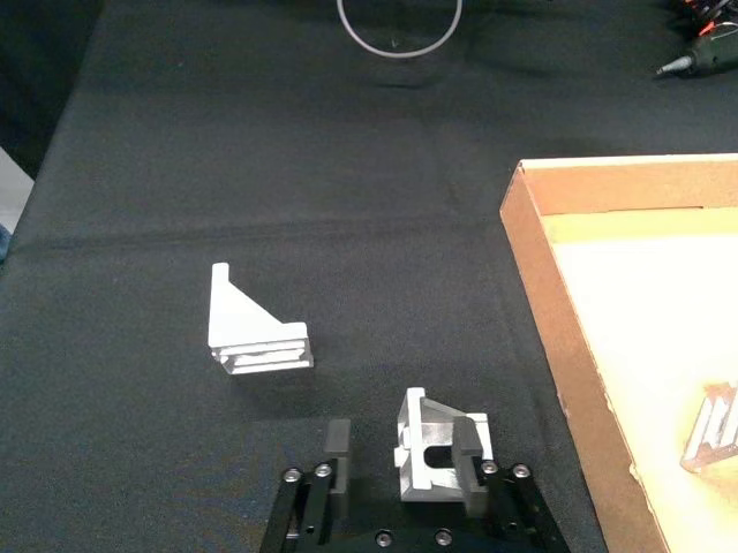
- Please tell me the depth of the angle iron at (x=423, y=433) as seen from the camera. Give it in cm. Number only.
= 17.7
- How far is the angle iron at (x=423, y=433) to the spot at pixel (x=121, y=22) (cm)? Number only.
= 38.4
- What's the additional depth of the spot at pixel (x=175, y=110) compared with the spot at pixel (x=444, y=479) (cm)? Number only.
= 13.9
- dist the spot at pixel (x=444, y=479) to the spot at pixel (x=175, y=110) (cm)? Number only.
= 28.3
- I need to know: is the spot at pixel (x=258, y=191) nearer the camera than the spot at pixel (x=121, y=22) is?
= Yes.
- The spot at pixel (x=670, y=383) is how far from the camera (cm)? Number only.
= 22.1
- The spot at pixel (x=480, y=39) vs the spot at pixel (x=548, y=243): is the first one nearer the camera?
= No.
